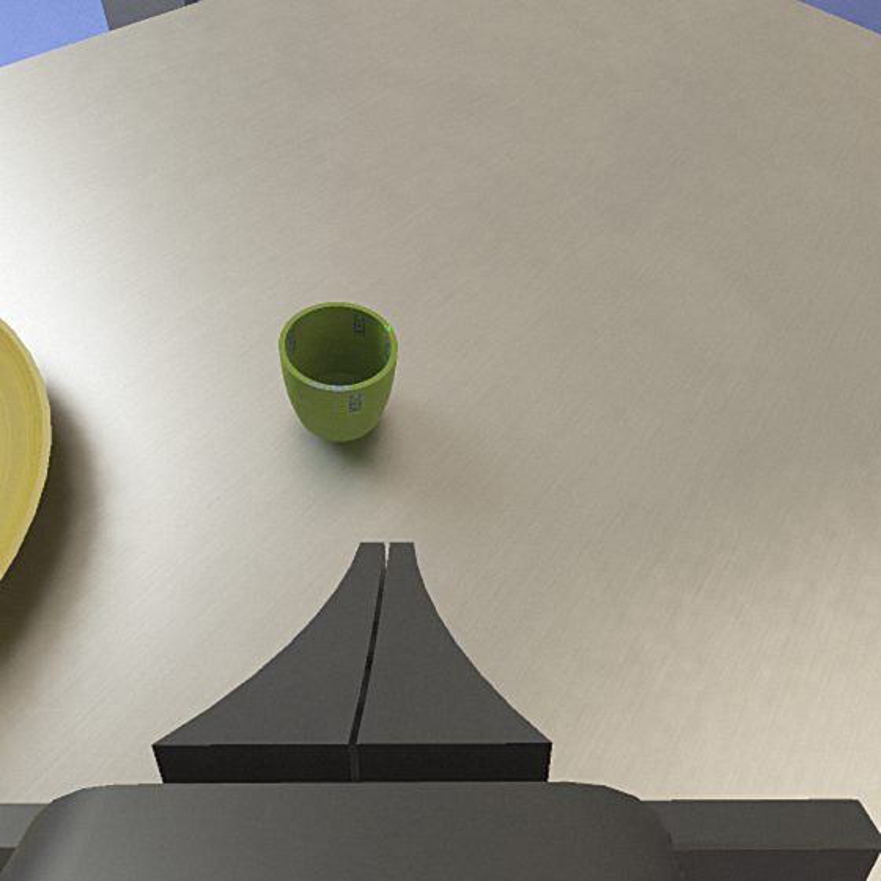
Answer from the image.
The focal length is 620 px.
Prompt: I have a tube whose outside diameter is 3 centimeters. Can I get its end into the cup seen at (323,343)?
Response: Yes.

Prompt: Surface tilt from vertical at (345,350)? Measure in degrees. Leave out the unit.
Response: 7

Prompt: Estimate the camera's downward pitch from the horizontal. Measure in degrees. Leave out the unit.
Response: 56

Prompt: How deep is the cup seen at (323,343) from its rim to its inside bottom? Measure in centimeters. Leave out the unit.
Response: 4

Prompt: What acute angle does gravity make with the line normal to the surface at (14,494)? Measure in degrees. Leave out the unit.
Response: 24

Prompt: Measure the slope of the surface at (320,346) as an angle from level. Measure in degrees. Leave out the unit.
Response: 84

